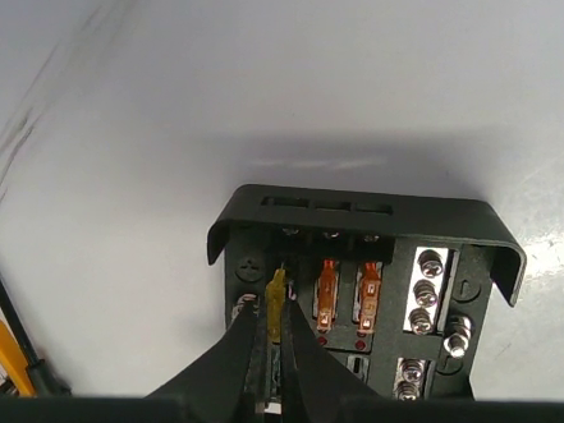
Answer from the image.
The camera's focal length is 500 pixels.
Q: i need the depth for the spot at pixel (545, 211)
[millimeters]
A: Somewhere near 162 mm.
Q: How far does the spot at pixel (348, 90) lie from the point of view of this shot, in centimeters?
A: It's about 15.6 cm away.
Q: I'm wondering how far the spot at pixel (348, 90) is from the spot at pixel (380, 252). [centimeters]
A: Best guess: 5.0 cm.
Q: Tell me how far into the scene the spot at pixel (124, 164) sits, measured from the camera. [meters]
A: Around 0.176 m.
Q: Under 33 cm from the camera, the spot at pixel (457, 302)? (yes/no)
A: yes
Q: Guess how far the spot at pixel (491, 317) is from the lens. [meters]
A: Maybe 0.180 m.
